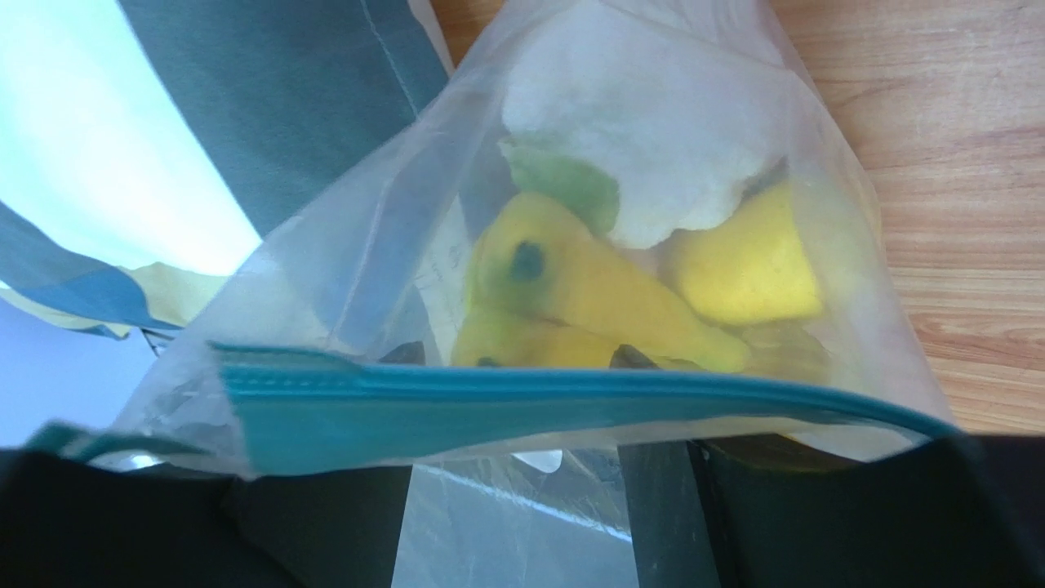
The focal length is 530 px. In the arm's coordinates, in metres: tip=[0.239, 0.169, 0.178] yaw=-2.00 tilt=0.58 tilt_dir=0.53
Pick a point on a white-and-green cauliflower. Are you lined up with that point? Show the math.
White-and-green cauliflower: pixel (664, 123)
Where the gripper would land: (668, 175)
Gap right in the image ≈ 0.007 m
Gap up in the image ≈ 0.040 m
Image right, in the arm's axes = (cos(yaw), sin(yaw)) = (cos(-2.00), sin(-2.00)) = (-0.416, -0.909)
Image up, in the arm's axes = (-sin(yaw), cos(yaw)) = (0.909, -0.416)
Move = gap right × image right + gap up × image up = 0.007 × (-0.416, -0.909) + 0.040 × (0.909, -0.416) = (0.033, -0.023) m
New position = tip + move = (0.239, 0.169) + (0.033, -0.023) = (0.272, 0.146) m
Distance to move = √(0.033² + (-0.023)²) = 0.040 m
Lined up (within 0.02 m)? 0.040 ≥ 0.02, so no
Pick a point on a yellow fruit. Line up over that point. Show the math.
Yellow fruit: pixel (744, 264)
Where the gripper would land: (668, 175)
Gap right in the image ≈ 0.049 m
Gap up in the image ≈ -0.007 m
Image right, in the arm's axes = (cos(yaw), sin(yaw)) = (cos(-2.00), sin(-2.00)) = (-0.416, -0.909)
Image up, in the arm's axes = (-sin(yaw), cos(yaw)) = (0.909, -0.416)
Move = gap right × image right + gap up × image up = 0.049 × (-0.416, -0.909) + (-0.007) × (0.909, -0.416) = (-0.027, -0.042) m
New position = tip + move = (0.239, 0.169) + (-0.027, -0.042) = (0.212, 0.127) m
Distance to move = √((-0.027)² + (-0.042)²) = 0.050 m
Lined up already (within 0.02 m)? 0.050 ≥ 0.02, so no
